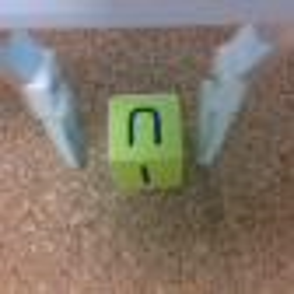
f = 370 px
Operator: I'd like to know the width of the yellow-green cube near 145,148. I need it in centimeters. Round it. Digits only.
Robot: 3
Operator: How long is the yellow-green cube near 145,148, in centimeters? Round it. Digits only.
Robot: 4
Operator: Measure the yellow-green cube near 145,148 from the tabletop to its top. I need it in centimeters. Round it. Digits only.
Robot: 3
